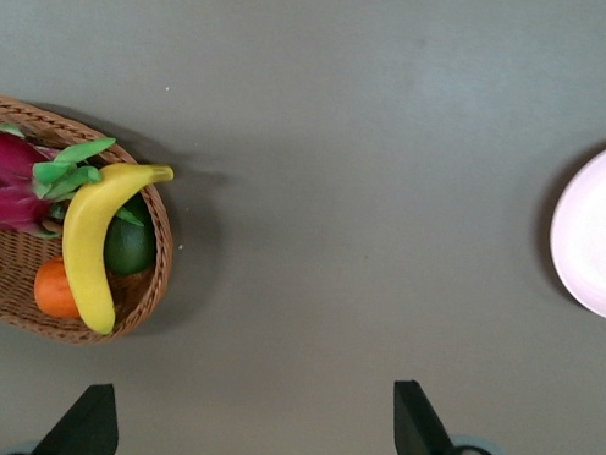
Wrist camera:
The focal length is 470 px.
[INFO] nearer the camera, the banana at (94, 240) or the spot at pixel (260, 182): The banana at (94, 240).
[INFO] the spot at pixel (354, 316) depth beyond the green fruit at (127, 245): 8 centimetres.
[INFO] the spot at pixel (354, 316) → the banana at (94, 240) length: 29 centimetres.
[INFO] measured depth of the spot at pixel (323, 262): 54 centimetres.
[INFO] distance camera to the spot at pixel (80, 85): 51 centimetres.
